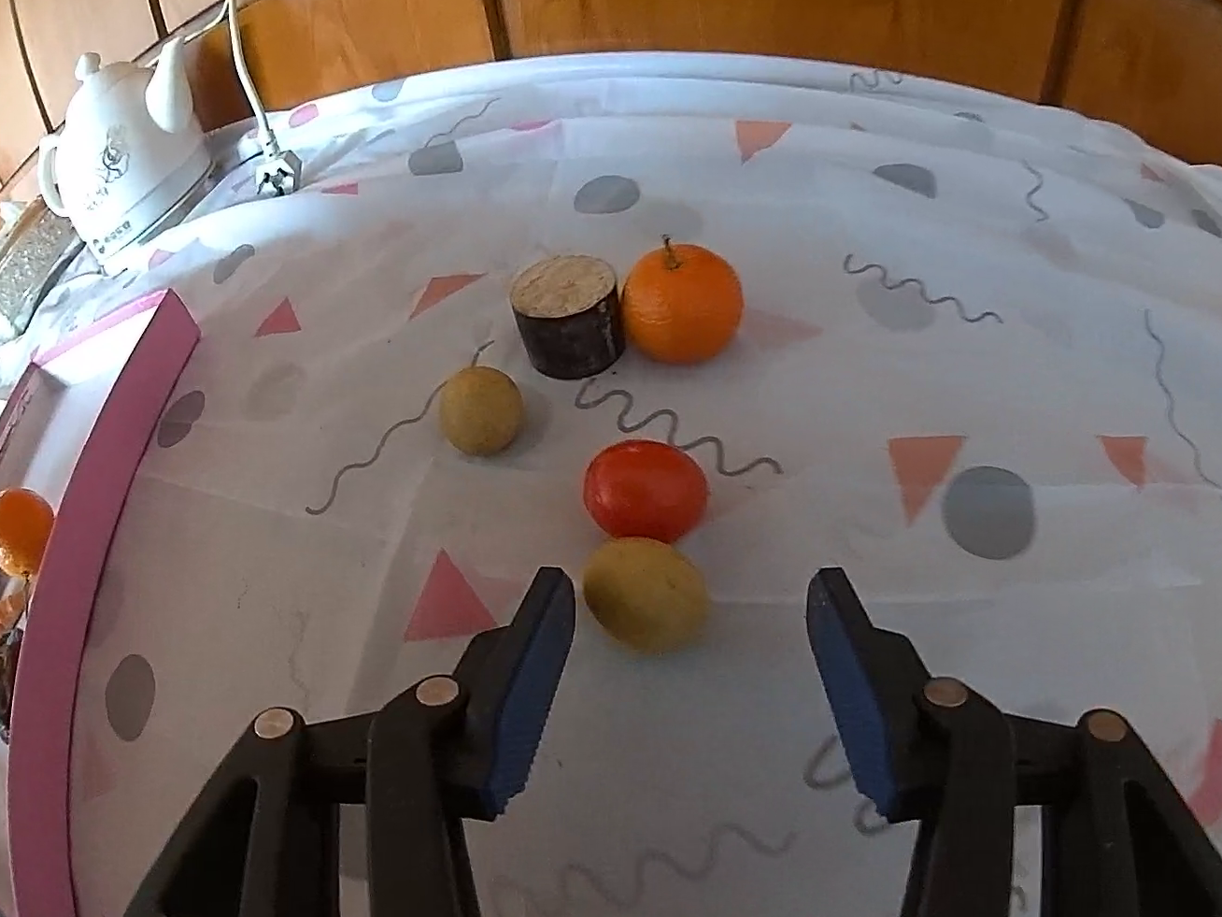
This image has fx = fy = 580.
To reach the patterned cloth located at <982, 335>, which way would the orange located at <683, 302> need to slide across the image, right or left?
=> right
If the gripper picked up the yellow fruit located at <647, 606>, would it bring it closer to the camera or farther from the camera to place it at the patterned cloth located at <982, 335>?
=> farther
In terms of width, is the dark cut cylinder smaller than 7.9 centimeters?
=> yes
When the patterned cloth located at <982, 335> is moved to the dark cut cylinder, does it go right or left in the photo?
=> left
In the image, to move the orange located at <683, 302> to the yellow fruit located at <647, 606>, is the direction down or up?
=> down
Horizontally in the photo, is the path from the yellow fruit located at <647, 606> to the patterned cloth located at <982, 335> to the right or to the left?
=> right
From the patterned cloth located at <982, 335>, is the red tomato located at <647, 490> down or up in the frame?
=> down
